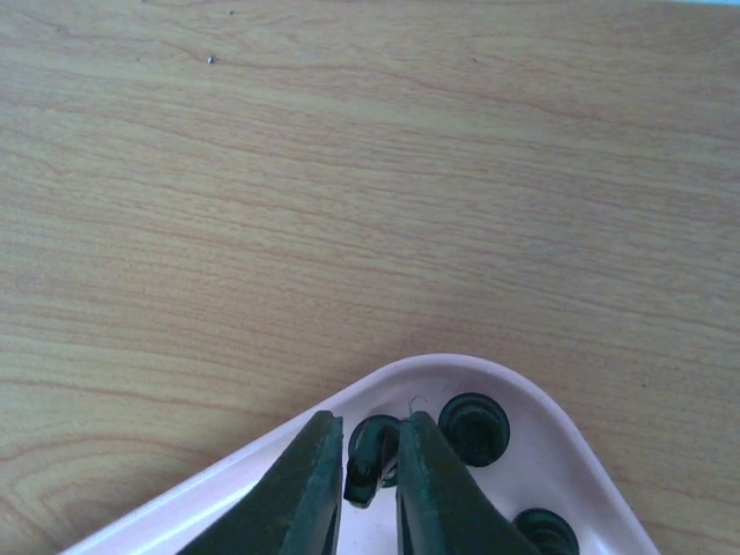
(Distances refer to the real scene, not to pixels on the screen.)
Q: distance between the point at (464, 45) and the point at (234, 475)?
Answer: Around 148 millimeters.
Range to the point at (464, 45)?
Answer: Maybe 149 millimeters.
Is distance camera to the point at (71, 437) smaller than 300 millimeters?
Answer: yes
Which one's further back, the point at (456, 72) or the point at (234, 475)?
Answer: It's the point at (456, 72).
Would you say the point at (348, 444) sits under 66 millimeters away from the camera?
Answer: no
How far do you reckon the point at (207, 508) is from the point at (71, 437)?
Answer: The distance is about 54 millimeters.
